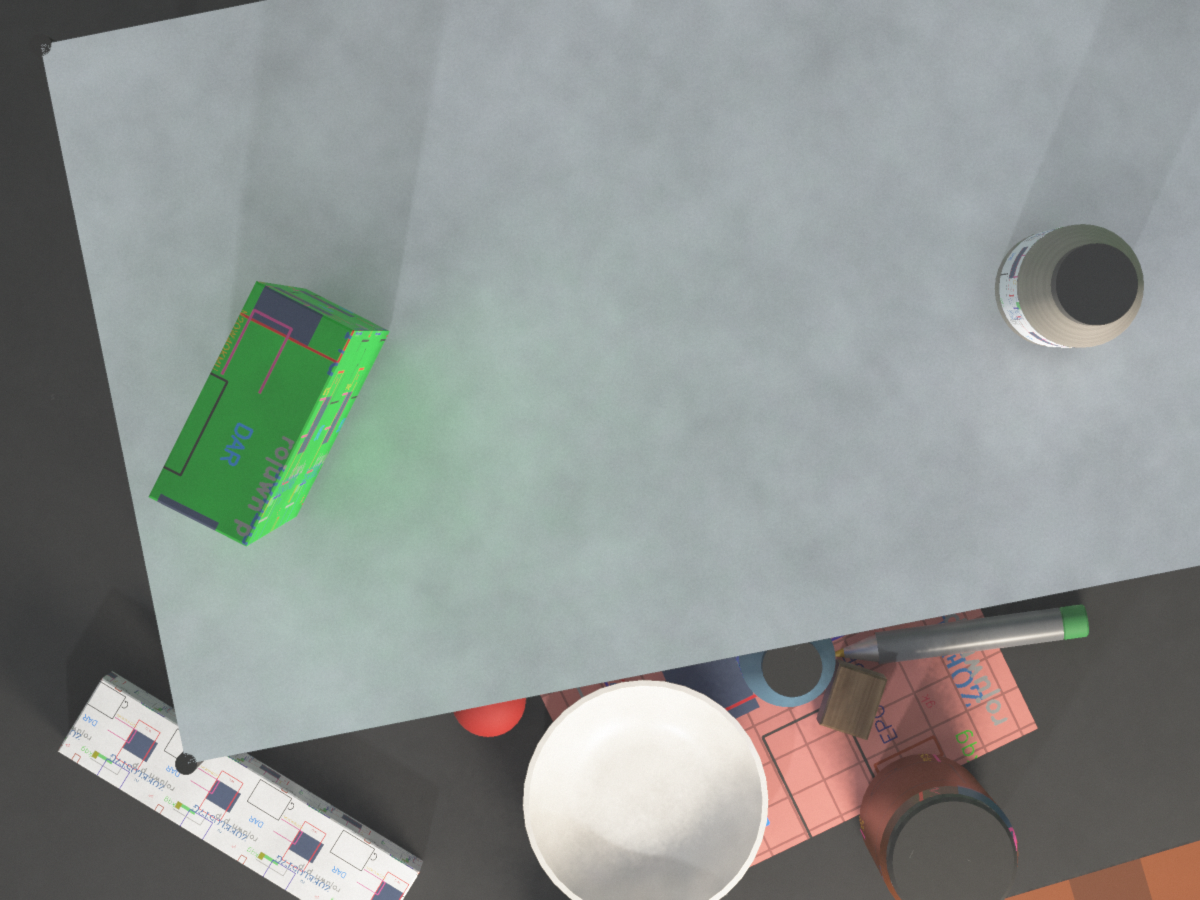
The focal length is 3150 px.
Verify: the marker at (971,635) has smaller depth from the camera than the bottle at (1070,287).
No.
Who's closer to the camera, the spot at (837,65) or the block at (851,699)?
The spot at (837,65).
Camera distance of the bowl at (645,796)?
5.6 ft.
